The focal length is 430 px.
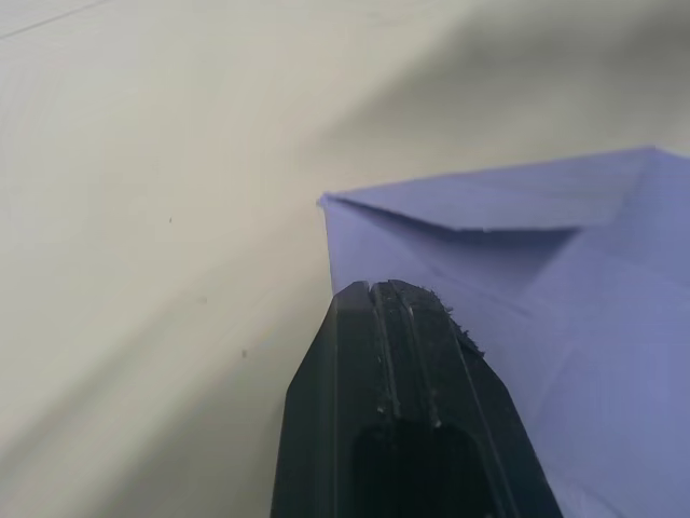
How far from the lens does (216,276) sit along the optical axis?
0.11 m

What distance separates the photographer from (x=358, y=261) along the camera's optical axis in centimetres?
10.6

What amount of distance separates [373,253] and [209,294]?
0.04 m

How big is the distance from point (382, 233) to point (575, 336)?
5.1 centimetres

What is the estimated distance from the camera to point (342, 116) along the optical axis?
0.471 ft

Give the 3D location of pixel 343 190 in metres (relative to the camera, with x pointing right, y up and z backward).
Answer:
(-0.001, 0.019, -0.120)

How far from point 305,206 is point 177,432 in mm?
64

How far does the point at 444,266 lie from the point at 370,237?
0.02m

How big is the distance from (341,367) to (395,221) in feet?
0.20

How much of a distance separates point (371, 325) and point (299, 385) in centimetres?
1.5

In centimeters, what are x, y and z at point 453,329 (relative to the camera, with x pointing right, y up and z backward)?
(1.7, -1.1, -6.8)

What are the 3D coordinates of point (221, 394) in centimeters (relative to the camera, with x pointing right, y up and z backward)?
(-2.6, -2.8, -8.8)

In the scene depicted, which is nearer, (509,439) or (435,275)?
(509,439)

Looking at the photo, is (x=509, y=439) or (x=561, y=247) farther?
(x=561, y=247)

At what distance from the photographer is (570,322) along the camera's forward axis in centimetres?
9.5

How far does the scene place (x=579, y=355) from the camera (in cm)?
9.1

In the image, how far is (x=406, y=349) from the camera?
0.06m

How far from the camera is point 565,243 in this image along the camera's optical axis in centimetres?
10.7

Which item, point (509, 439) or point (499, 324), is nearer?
point (509, 439)

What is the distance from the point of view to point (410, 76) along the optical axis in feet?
0.53

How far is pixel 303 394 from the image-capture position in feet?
0.20
